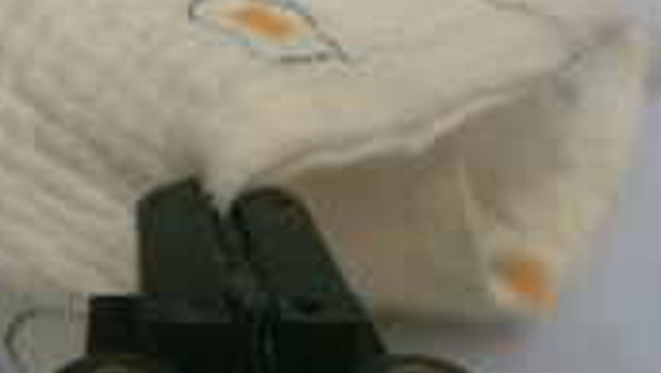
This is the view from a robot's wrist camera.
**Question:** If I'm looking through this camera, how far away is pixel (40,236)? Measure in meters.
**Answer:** 0.128 meters

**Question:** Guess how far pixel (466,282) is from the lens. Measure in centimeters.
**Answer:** 17.0 centimeters

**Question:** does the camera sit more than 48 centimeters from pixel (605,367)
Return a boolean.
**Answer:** false

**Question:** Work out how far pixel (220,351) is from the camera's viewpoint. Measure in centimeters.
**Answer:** 7.7 centimeters

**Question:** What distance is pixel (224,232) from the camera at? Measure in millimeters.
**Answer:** 96 millimeters

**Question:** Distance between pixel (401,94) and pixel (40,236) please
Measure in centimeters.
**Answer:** 6.0 centimeters

